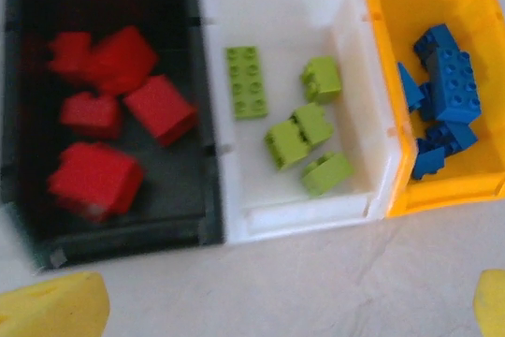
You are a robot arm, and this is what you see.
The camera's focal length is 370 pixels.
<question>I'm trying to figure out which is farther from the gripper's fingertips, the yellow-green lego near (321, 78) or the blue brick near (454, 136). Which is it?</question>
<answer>The blue brick.</answer>
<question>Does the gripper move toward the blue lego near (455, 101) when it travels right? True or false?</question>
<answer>True.</answer>
